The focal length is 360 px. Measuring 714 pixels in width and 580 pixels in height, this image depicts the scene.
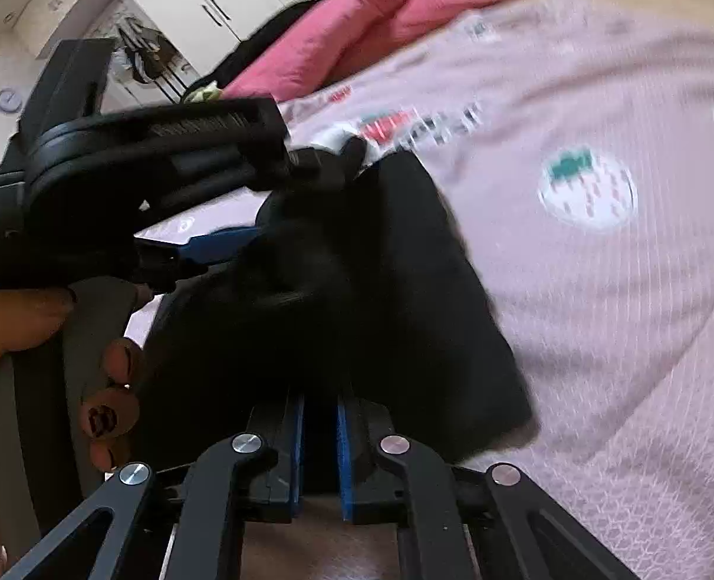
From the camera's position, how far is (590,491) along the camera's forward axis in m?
0.085

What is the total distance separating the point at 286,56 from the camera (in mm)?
675

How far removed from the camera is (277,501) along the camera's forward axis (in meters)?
0.064

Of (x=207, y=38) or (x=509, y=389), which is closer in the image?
(x=509, y=389)

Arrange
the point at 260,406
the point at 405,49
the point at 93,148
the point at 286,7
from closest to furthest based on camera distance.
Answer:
the point at 93,148 < the point at 260,406 < the point at 405,49 < the point at 286,7

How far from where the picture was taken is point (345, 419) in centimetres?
9.3

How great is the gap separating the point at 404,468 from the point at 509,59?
442 millimetres

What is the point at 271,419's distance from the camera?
9.3 cm

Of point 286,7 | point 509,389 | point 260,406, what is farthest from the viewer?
point 286,7

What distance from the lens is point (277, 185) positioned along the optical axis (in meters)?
0.137

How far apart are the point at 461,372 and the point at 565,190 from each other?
0.134 metres

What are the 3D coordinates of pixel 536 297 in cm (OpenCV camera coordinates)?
(8.4, 0.4, 15.4)

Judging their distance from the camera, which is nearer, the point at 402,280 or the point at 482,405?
the point at 482,405

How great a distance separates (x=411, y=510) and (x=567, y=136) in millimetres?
251

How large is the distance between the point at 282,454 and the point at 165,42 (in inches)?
133.48

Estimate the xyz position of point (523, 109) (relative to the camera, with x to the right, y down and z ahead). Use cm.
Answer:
(14.1, -14.6, 25.0)

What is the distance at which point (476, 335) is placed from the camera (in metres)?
0.141

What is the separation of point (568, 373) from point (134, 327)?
450mm

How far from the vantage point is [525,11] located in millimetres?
419

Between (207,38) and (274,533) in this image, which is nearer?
(274,533)

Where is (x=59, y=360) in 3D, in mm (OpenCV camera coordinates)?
(-93, 23, 84)

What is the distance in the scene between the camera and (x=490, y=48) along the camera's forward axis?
0.393 meters

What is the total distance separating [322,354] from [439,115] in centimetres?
30.5
